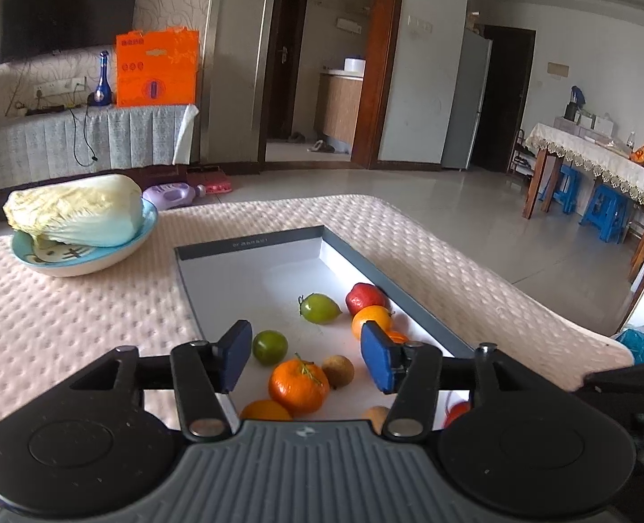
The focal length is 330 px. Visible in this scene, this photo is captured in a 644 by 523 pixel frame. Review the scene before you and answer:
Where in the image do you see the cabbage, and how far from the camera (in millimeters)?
(77, 213), 297 millimeters

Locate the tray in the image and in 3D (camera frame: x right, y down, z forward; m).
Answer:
(407,307), at (0.075, 0.041, 0.286)

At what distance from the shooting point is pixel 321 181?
2284 mm

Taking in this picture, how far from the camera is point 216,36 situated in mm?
1579

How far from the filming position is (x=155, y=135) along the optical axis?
1.39 metres

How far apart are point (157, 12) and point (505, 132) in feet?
12.90

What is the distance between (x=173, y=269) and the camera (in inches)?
13.37

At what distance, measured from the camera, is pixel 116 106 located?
1.28m

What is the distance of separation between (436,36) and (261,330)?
294.9 centimetres

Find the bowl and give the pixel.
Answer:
[84,256]

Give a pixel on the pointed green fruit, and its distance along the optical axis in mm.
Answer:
[318, 307], 285 mm

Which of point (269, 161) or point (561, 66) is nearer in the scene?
point (269, 161)

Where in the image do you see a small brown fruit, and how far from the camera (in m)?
[337,370], 0.231 m

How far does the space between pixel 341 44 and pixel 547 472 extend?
12.673 ft

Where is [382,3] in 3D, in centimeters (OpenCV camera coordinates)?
(49.5, -199.5, 199.8)

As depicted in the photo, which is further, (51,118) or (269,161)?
(269,161)

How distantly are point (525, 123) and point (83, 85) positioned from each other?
451.7 cm

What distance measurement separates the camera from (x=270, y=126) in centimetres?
321.5

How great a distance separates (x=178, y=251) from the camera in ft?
0.99

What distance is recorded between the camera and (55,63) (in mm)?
1179

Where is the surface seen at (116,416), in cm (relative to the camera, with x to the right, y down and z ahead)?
(-4.4, 3.4, 5.6)

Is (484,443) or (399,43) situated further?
(399,43)

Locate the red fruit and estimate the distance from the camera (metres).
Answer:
[365, 295], 0.298 metres
